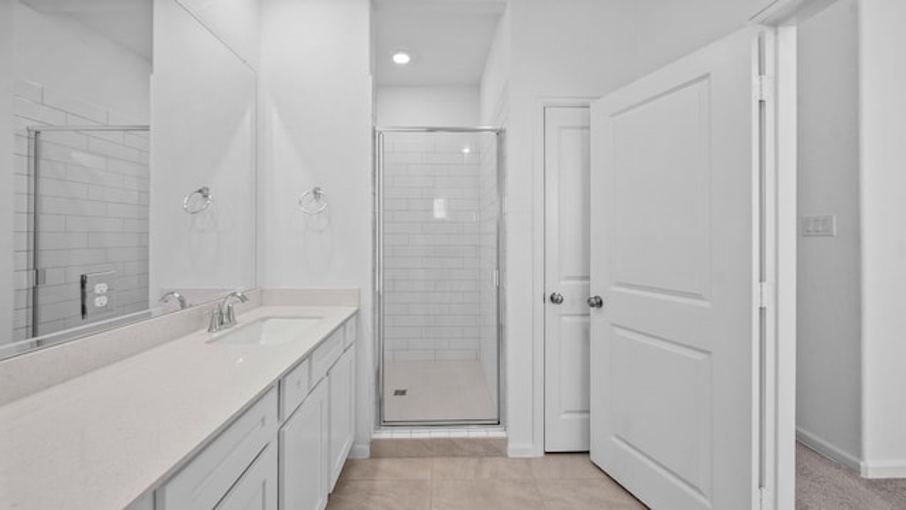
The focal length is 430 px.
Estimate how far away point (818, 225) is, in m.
2.377
